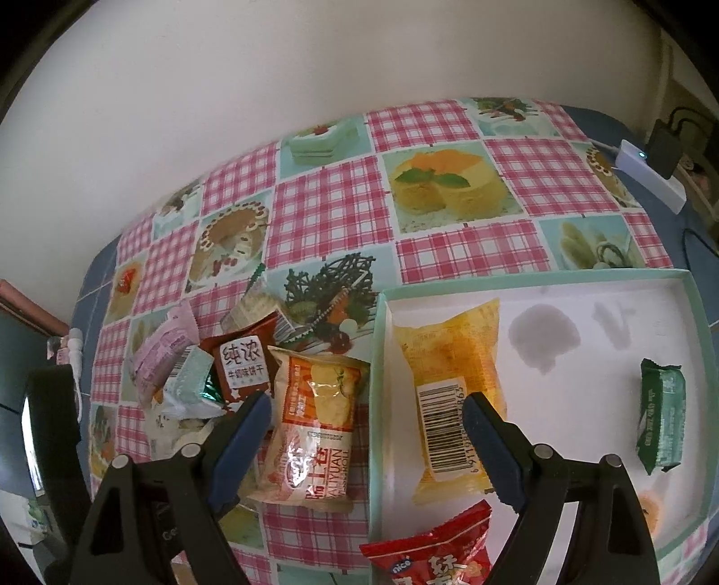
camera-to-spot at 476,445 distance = 89 millimeters
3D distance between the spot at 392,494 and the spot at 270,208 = 294 millimeters
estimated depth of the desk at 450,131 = 256 millimeters
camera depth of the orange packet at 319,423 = 147 millimeters
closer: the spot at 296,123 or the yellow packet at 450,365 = The yellow packet at 450,365
